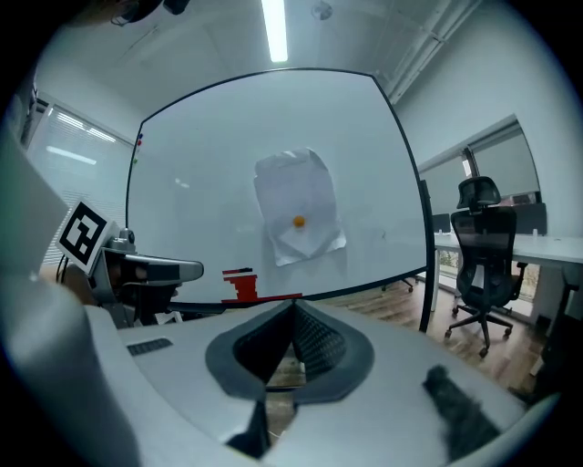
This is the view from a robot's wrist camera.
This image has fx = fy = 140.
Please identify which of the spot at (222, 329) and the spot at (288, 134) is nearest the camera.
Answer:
The spot at (222, 329)
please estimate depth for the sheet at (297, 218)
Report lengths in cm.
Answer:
37.4 centimetres
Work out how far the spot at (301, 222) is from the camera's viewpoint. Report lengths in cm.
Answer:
37.3 centimetres
